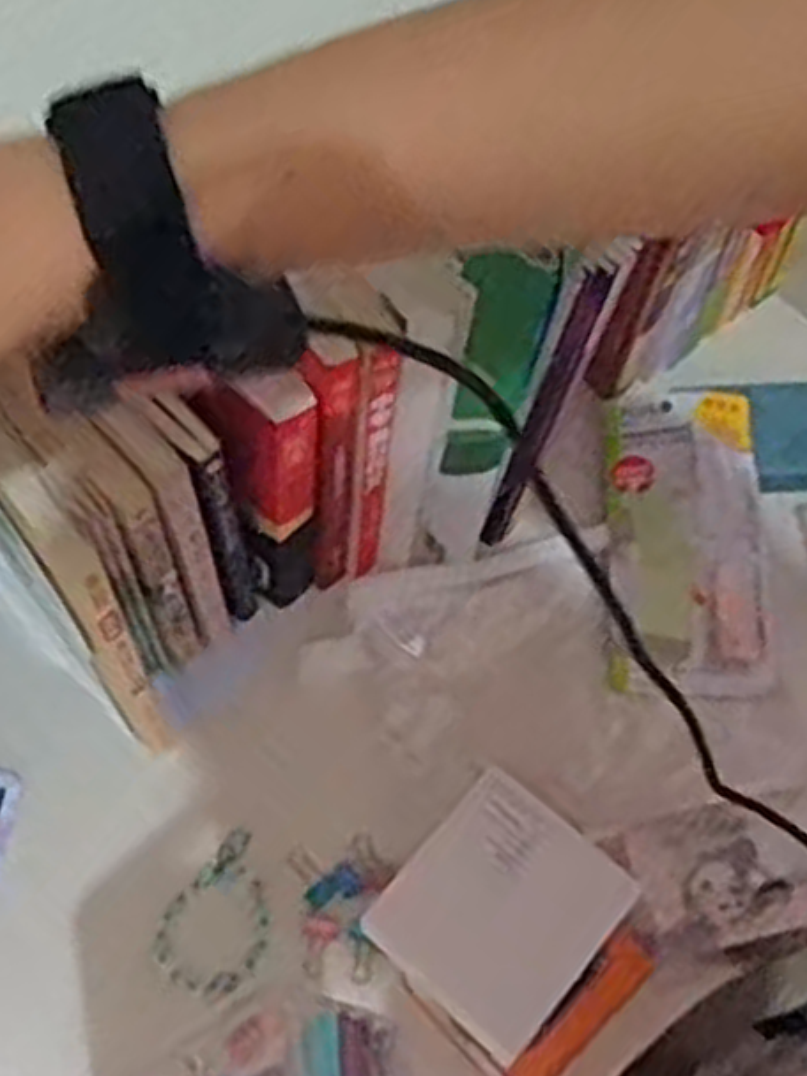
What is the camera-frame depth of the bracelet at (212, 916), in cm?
73.2
